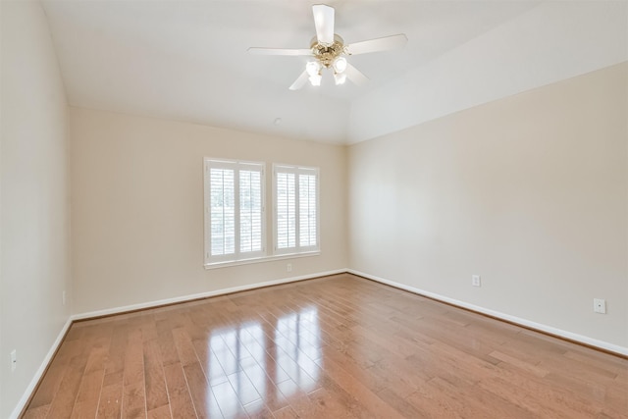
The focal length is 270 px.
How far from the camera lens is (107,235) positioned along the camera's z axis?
3.36 metres

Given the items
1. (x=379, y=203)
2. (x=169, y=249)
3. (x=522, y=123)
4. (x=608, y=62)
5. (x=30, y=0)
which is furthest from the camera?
(x=379, y=203)

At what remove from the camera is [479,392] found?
6.28 ft

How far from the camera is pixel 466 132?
348 centimetres

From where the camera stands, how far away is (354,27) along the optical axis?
2523 millimetres

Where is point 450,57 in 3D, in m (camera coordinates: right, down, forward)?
(1.48, -1.64, 2.96)

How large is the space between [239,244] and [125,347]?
193cm

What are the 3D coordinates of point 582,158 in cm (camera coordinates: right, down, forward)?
(253, -48, 258)

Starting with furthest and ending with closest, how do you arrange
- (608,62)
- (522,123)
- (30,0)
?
1. (522,123)
2. (608,62)
3. (30,0)

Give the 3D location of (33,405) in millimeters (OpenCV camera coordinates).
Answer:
(-1885, 1320, 1845)

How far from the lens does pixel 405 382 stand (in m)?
2.04

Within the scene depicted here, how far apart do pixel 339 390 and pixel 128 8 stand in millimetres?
3423

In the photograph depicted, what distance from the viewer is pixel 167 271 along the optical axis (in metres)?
3.73

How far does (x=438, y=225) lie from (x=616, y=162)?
5.95 feet

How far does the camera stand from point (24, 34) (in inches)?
75.7

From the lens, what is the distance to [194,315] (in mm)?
3367

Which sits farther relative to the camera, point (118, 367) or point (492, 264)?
point (492, 264)

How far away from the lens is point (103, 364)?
2.33 metres

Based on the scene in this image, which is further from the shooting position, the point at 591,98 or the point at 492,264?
the point at 492,264

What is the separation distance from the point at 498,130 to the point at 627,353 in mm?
2348

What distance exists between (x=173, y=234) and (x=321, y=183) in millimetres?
2635

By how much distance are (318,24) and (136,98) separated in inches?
101

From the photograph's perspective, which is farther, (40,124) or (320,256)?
(320,256)
